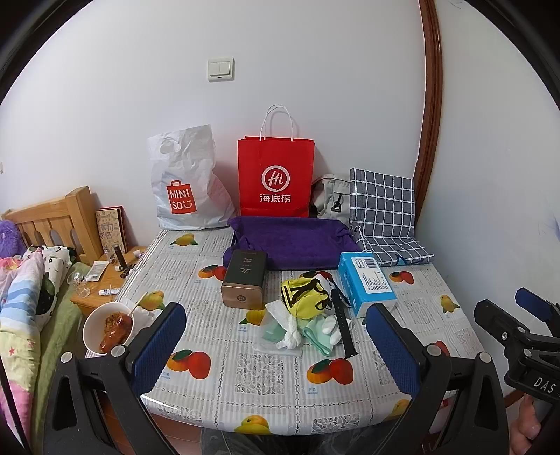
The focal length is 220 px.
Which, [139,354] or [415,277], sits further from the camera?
[415,277]

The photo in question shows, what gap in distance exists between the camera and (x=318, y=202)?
0.707 meters

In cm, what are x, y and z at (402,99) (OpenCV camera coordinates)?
(48.4, -55.1, 58.2)

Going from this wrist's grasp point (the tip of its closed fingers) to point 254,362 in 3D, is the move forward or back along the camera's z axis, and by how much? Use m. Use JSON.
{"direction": "forward", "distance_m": 0.195}

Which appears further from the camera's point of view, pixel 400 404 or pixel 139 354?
pixel 400 404

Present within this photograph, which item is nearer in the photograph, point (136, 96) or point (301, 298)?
point (301, 298)

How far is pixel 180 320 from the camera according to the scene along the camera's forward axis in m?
0.096

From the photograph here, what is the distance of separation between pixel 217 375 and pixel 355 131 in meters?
0.816

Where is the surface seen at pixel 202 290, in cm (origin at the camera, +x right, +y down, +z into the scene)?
(-16.7, 10.6, 45.8)

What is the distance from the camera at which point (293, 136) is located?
673 millimetres

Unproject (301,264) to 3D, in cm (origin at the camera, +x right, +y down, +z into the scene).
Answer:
(6.1, 5.2, 51.7)

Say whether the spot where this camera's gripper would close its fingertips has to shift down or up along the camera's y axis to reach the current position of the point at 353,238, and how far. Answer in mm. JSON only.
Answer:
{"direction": "up", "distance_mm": 50}

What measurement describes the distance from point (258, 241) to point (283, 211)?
14.6 centimetres

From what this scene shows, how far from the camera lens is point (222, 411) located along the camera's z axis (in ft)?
0.804

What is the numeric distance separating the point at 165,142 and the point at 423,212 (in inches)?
38.57

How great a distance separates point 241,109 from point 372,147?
1.615 ft

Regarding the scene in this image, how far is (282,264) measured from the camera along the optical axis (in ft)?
1.685

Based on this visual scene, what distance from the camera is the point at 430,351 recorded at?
61 millimetres

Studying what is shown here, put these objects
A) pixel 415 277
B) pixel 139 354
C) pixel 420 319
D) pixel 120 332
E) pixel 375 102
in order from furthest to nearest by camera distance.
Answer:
pixel 375 102 > pixel 415 277 > pixel 420 319 > pixel 120 332 > pixel 139 354

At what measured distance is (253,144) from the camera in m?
0.574

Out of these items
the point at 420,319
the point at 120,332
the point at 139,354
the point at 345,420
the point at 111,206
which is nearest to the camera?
the point at 139,354

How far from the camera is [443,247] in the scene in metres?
0.640

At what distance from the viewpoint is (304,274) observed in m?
0.517

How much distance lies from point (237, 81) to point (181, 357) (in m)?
0.774

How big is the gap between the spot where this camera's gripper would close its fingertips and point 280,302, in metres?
0.251

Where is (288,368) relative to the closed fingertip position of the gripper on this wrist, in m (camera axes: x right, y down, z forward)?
(0.021, 0.177, 0.190)

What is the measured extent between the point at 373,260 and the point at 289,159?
0.370 metres
